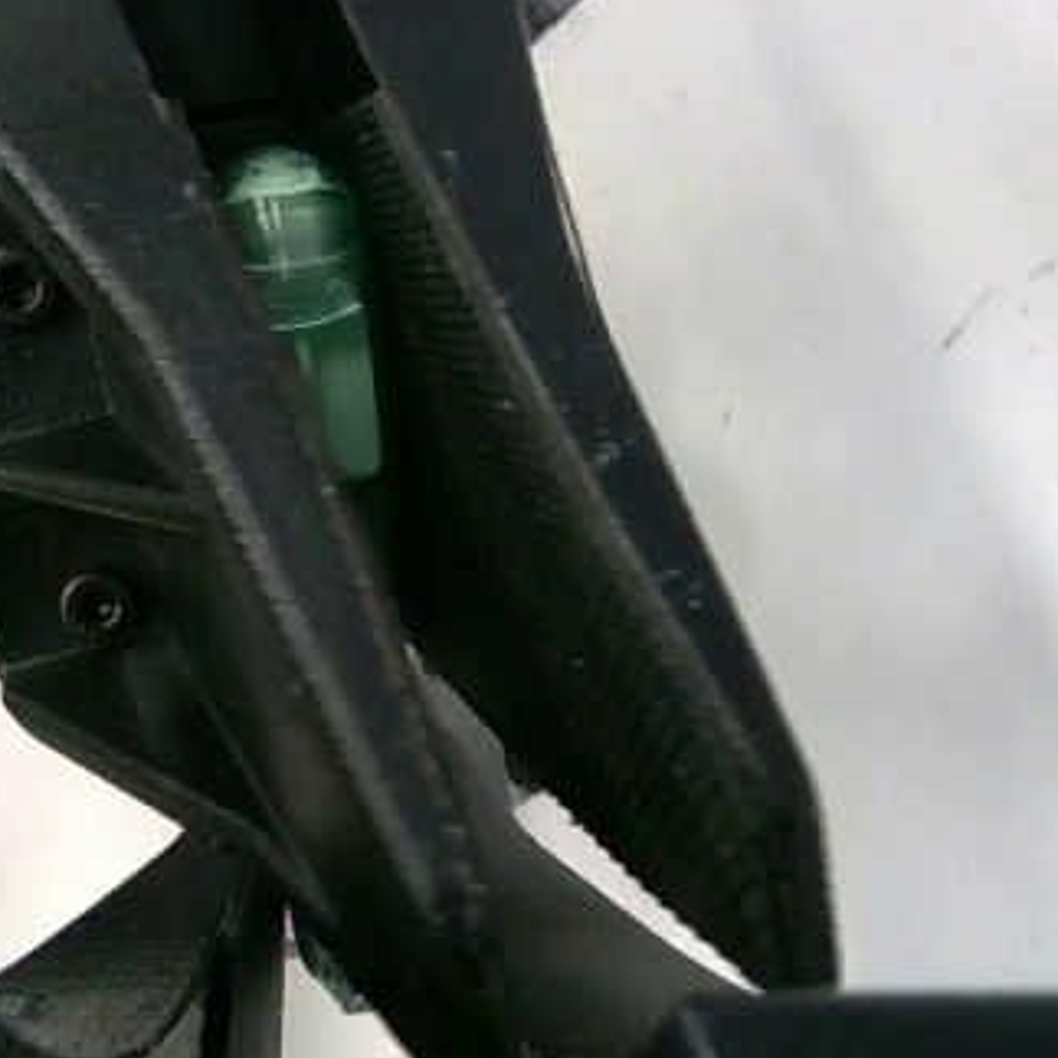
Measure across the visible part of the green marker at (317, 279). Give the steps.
True size ≈ 2.5 cm
Edge pixels: (267, 148), (382, 447)
Size in pixels = √((382 - 267)² + (447 - 148)²) = 320 px
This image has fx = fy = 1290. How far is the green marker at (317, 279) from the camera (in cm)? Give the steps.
Depth = focal length × true size / size in pixels = 1290 × 2.5 / 320 = 10.1 cm
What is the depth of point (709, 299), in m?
0.48
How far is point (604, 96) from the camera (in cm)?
56.1
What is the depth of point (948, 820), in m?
0.36
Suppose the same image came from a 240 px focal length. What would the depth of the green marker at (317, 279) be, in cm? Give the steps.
Depth = focal length × true size / size in pixels = 240 × 2.5 / 320 = 1.9 cm
